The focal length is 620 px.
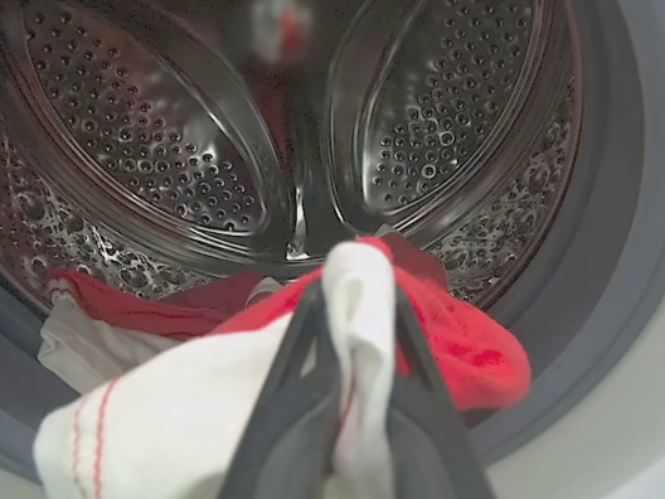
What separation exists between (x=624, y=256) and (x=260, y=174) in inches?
15.96

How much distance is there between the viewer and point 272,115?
54.3cm

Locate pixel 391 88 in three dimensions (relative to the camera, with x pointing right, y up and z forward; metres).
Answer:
(0.053, 0.141, 0.534)

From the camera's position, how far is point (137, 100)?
537mm

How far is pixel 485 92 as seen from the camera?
0.53m

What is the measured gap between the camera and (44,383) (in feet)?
0.92

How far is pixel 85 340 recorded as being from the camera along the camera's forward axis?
313mm

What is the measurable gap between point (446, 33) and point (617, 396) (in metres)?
0.35

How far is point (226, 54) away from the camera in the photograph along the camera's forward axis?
1.667 ft

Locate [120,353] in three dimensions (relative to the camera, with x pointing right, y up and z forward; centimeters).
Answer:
(-11.2, -5.6, 33.0)

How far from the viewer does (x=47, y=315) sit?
0.31 metres

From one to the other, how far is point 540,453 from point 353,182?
0.36m

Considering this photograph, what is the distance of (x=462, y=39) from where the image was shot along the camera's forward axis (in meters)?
0.51

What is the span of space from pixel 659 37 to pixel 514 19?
1.168ft

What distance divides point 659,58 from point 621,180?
1.81 inches

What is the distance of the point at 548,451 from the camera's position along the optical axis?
27.5 cm

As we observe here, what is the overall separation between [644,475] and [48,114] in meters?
0.52

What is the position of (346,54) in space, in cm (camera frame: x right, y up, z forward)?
(1.3, 16.3, 50.9)
